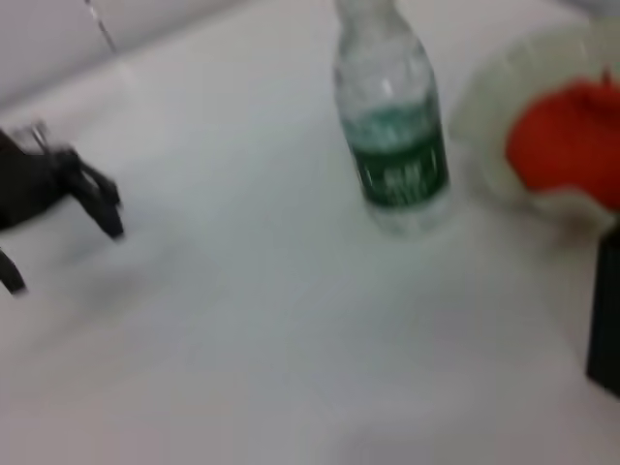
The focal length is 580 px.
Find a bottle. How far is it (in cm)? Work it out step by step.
Pixel: (393, 137)
Opposite edges: (341, 122), (439, 109)
Size in the image = sqrt((439 - 341)**2 + (122 - 109)**2) = 99 px
Physical size ~ 5.7 cm
Depth = focal length * physical size / size in the image = 580 * 5.7 / 99 = 33.4 cm
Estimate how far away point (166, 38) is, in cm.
76.9
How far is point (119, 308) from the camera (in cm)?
43.1
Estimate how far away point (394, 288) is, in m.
0.376
